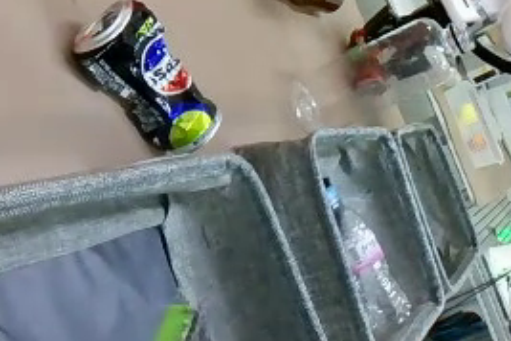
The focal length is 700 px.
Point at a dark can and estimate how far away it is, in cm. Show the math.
Position in the image: (123, 54)
Opposite edges: (98, 21), (202, 144)
Apparent size = √((202 − 98)² + (144 − 21)²) = 161 px
Physical size ≈ 12.8 cm
Distance from the camera = focal length × physical size / apparent size = 700 × 12.8 / 161 = 55.7 cm
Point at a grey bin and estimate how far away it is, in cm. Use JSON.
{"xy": [234, 265], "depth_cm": 52.9}
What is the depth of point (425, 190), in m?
1.122
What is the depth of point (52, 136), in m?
0.464
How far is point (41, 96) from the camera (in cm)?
46.7
